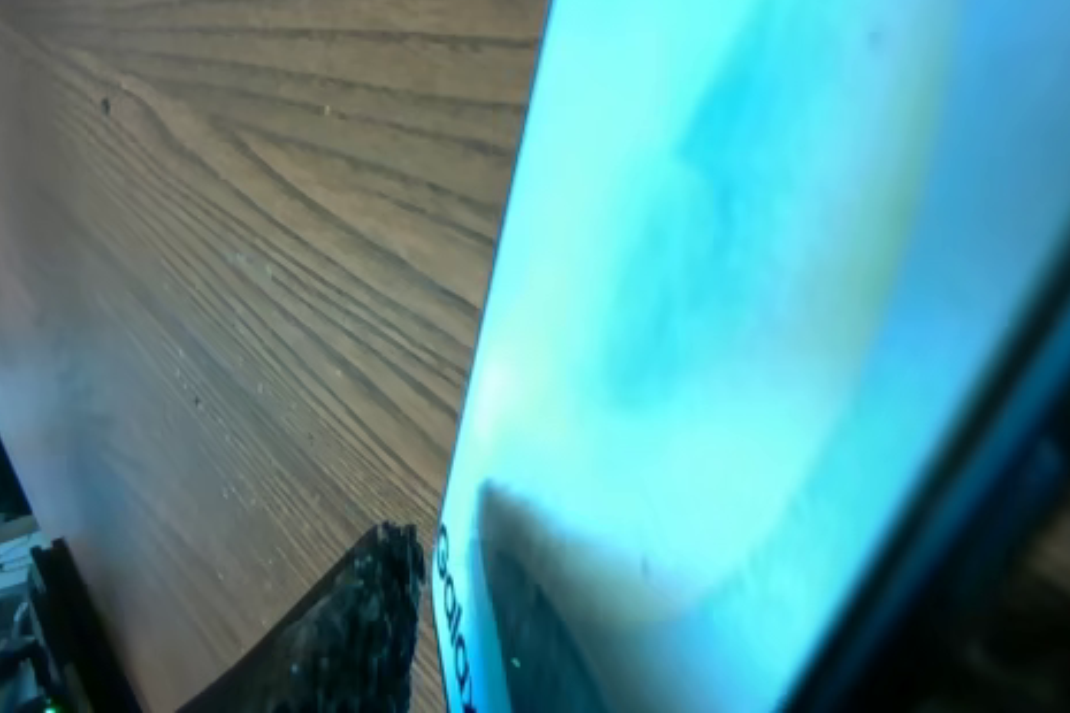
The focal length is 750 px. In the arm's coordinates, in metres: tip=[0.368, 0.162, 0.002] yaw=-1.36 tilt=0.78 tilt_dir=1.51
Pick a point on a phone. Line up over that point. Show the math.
Phone: at (870, 182)
Spot straight below the gripper: (617, 532)
Error right in the image ~ 0.031 m
Error up in the image ~ 0.051 m
Image right, in the arm's axes = (cos(yaw), sin(yaw)) = (cos(-1.36), sin(-1.36)) = (0.209, -0.978)
Image up, in the arm's axes = (-sin(yaw), cos(yaw)) = (0.978, 0.209)
Move = error right * image right + error up * image up = 0.031 * (0.209, -0.978) + 0.051 * (0.978, 0.209) = (0.056, -0.020) m
Goal = tip + move = (0.368, 0.162) + (0.056, -0.020) = (0.424, 0.142) m
Distance to move = sqrt(0.056**2 + (-0.020)**2) = 0.059 m
Lined up already (within 0.02 m)? 0.059 >= 0.02, so no
